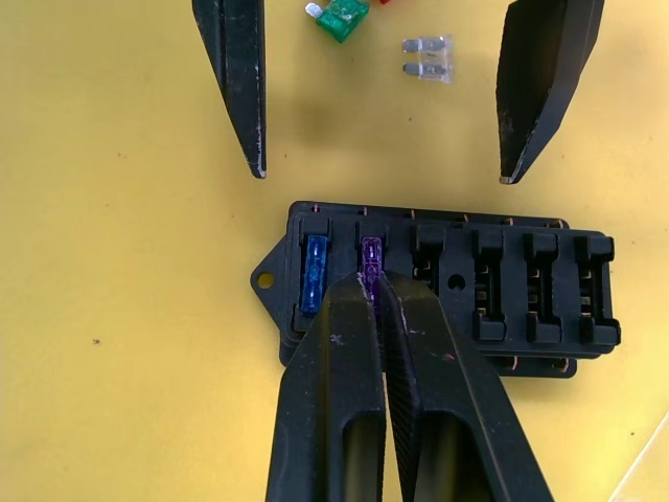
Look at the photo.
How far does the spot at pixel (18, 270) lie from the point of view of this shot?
12.4 cm or so.

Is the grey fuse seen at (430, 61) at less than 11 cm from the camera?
no

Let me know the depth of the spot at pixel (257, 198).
Roughly 13.6 cm.

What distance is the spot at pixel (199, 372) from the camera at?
12.3 cm or so.

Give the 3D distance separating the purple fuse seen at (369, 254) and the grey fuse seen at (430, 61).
Roughly 8.3 cm in a straight line.

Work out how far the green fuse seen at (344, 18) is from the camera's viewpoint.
Around 14.8 cm.

